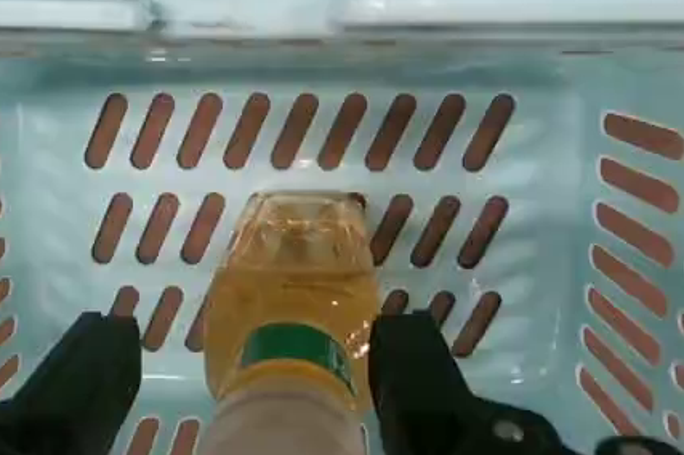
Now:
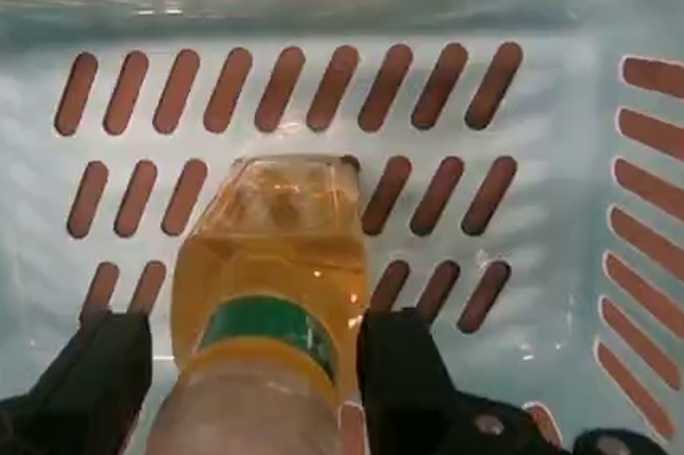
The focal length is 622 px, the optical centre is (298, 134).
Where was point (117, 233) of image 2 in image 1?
[139, 259]
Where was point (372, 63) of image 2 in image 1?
[379, 110]
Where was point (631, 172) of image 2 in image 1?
[611, 214]
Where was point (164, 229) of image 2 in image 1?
[183, 257]
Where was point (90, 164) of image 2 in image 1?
[116, 195]
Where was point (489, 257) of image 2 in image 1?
[481, 288]
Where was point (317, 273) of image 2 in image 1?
[335, 302]
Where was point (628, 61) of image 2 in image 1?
[609, 116]
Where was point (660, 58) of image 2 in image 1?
[637, 116]
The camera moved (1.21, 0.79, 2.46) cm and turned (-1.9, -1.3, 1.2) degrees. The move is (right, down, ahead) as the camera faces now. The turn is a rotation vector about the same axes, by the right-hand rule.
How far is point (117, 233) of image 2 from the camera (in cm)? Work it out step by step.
Same point in image 1: (139, 259)
Lens distortion: small
With the camera's turn undone = (139, 259) rotated by (1.9, 1.3, -1.2) degrees = (157, 240)
Disparity in x = 157 − 117 = 40 px
Pixels from centre = 157 − 298 = -141 px
Depth = (focal length × move right − pixels from centre × move ahead) / disparity = (622 × 1.21 − (-141) × 2.46) / 40 = (752.62 − (-346.86)) / 40 = 1099.48 / 40 = 27.5 cm
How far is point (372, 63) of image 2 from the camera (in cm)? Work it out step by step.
Same point in image 1: (379, 110)
Lens distortion: small
With the camera's turn undone = (379, 110) rotated by (1.9, 1.3, -1.2) degrees = (393, 87)
Disparity in y = 87 − 63 = 24 px
Pixels from centre = 87 − 134 = -47 px
Depth = (focal length × move down − pixels from centre × move ahead) / disparity = (622 × 0.79 − (-47) × 2.46) / 24 = (491.38 − (-115.62)) / 24 = 607 / 24 = 25.3 cm
